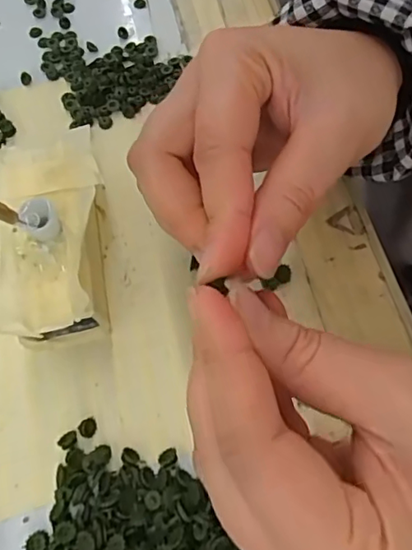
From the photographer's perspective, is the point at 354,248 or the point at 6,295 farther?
the point at 354,248

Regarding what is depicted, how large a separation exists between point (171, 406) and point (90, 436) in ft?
0.11

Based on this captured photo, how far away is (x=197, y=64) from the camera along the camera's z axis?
0.18 meters

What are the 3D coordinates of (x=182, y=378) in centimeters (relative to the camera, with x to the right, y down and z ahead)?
(-0.9, 3.9, 24.6)

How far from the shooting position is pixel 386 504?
0.14 meters

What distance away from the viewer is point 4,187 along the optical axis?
0.23 m

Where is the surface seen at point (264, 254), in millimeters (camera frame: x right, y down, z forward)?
(18, -8, 169)

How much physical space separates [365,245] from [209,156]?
0.12m

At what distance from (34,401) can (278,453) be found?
135 mm

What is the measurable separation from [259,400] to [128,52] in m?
0.22

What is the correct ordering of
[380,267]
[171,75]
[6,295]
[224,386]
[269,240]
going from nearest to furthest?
1. [224,386]
2. [269,240]
3. [6,295]
4. [380,267]
5. [171,75]

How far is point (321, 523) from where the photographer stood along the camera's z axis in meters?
0.14

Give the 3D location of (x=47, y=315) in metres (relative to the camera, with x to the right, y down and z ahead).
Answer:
(-0.060, 0.012, 0.219)

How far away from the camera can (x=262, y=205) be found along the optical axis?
0.17 meters

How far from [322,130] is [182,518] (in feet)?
0.48

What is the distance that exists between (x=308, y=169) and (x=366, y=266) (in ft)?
0.31

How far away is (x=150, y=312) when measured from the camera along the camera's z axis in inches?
9.94

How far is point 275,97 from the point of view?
18.2 cm

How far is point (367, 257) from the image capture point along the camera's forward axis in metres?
0.25

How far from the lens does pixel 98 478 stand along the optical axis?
231 mm

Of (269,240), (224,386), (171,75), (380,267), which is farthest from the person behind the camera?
(171,75)

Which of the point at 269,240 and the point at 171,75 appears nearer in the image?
the point at 269,240
